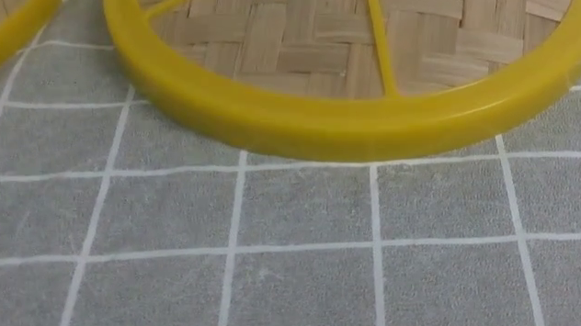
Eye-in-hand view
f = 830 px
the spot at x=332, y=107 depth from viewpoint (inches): 12.1
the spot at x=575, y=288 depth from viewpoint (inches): 10.3
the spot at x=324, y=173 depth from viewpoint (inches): 12.2
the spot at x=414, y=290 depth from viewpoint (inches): 10.5
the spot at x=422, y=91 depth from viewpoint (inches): 12.1
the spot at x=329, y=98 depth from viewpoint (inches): 12.2
